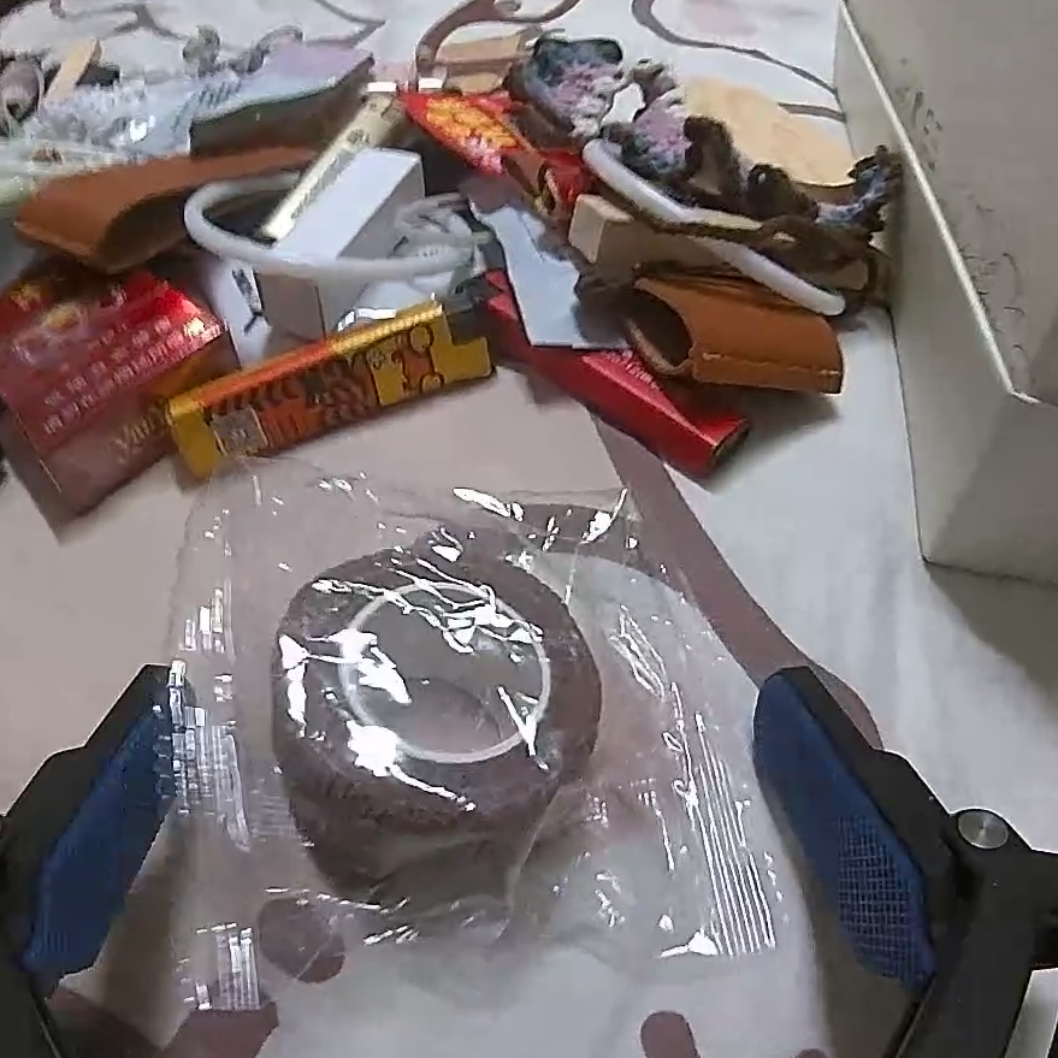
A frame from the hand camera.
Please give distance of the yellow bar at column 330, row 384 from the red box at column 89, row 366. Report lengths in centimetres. My estimate is 6.1 centimetres.
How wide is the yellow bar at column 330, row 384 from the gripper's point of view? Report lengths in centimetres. About 2.1 centimetres across.
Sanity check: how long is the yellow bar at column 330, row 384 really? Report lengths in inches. Roughly 3.0 inches.
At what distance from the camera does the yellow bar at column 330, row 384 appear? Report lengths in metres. Depth: 0.166 metres.
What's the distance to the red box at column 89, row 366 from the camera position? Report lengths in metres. Depth: 0.161 metres.
